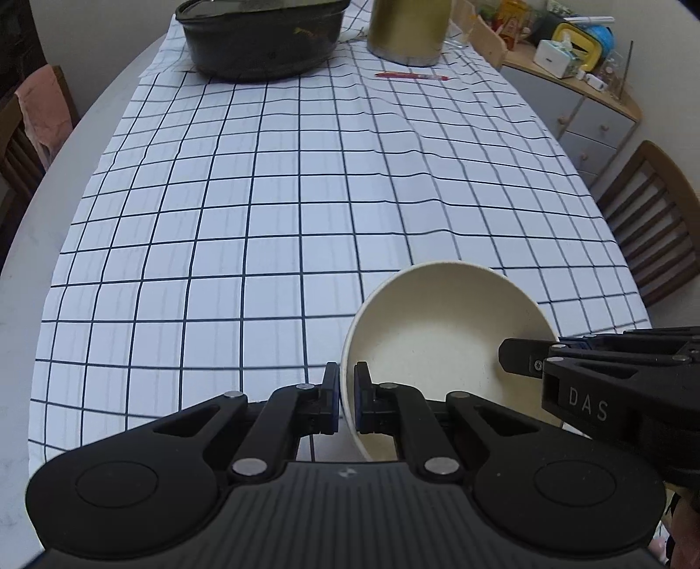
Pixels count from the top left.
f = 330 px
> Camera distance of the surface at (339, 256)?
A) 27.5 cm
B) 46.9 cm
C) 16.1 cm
A)
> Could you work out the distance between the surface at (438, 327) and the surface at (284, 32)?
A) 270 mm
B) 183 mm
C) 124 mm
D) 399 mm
D)
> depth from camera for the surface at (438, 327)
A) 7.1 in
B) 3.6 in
A)
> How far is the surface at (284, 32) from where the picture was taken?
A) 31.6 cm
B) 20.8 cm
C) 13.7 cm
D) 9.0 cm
A)
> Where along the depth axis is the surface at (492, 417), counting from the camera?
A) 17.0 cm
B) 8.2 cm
B)
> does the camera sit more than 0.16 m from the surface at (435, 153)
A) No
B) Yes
B)
